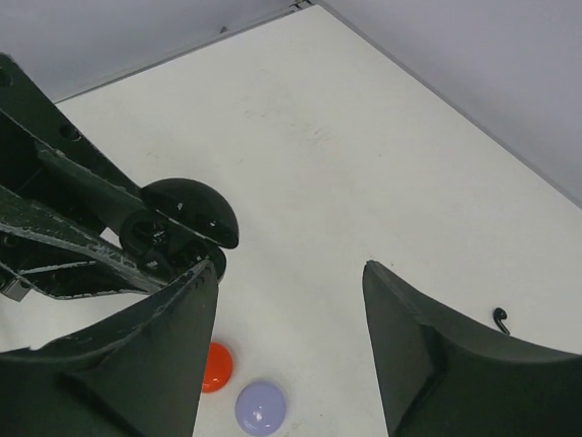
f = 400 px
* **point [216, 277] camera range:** 14.4 cm
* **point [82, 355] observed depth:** 6.2 cm
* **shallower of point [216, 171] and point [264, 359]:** point [264, 359]
